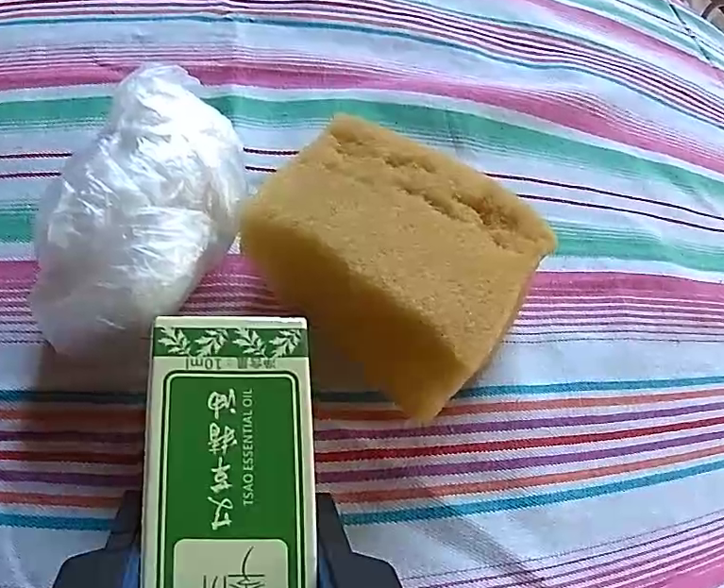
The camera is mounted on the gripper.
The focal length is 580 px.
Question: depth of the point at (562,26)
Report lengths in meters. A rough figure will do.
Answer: Roughly 0.28 meters from the viewpoint.

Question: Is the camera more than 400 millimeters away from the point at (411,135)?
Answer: No.

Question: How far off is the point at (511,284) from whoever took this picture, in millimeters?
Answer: That's 137 millimeters.

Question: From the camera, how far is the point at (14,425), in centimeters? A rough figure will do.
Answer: The camera is 12 centimeters from the point at (14,425).

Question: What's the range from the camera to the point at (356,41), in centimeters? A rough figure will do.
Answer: About 22 centimeters from the camera.

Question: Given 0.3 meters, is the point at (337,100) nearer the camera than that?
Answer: Yes.

